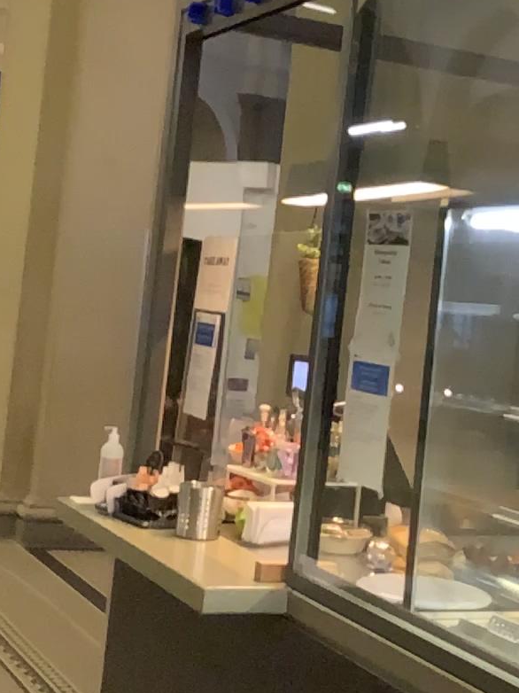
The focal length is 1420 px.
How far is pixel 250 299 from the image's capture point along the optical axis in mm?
4239

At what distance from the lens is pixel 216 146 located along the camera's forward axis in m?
4.30

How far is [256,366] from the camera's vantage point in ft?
13.7

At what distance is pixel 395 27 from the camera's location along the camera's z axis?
3629 millimetres

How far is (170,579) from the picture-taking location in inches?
135

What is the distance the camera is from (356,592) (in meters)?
3.21

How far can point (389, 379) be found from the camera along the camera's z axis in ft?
9.87
